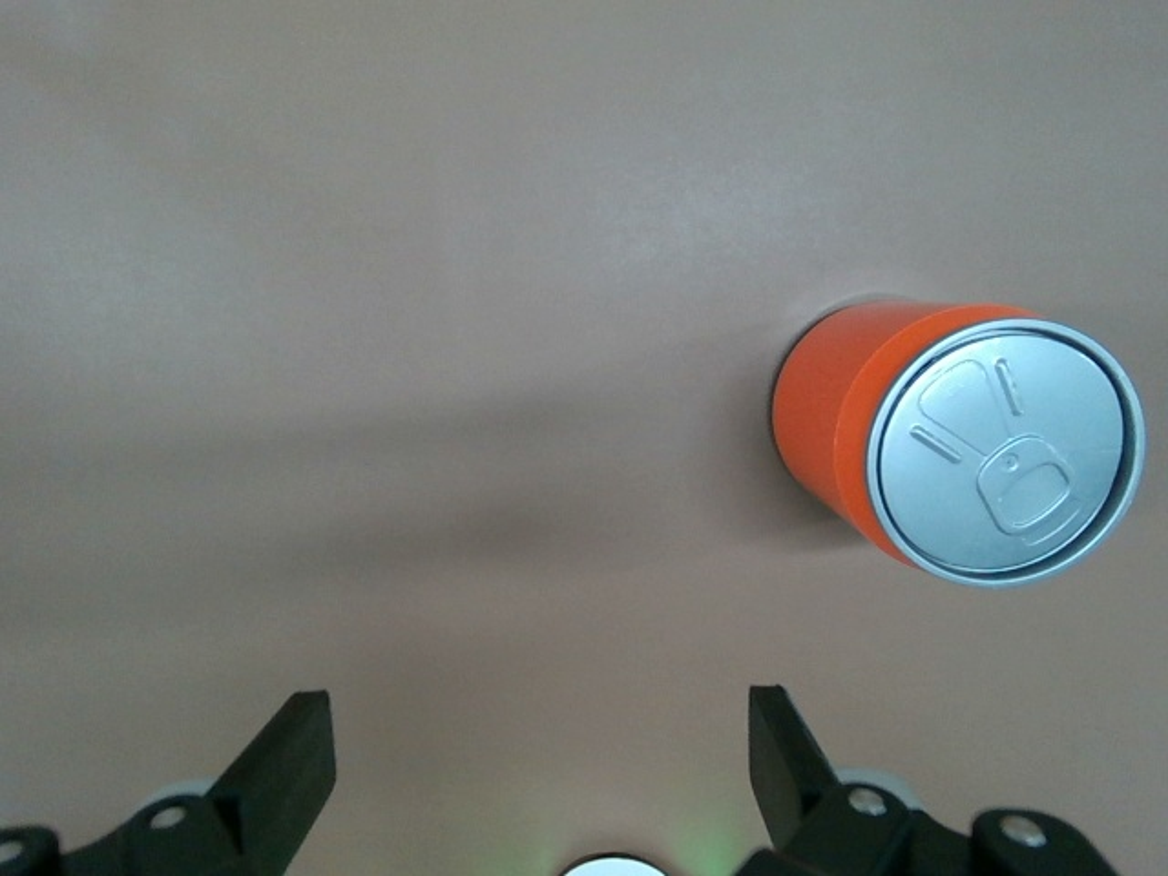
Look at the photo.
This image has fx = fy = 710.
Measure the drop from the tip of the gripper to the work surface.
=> 453 millimeters
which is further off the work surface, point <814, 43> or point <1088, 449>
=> point <1088, 449>
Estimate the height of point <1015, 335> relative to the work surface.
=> 180 millimeters
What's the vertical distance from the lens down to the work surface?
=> 601 millimeters
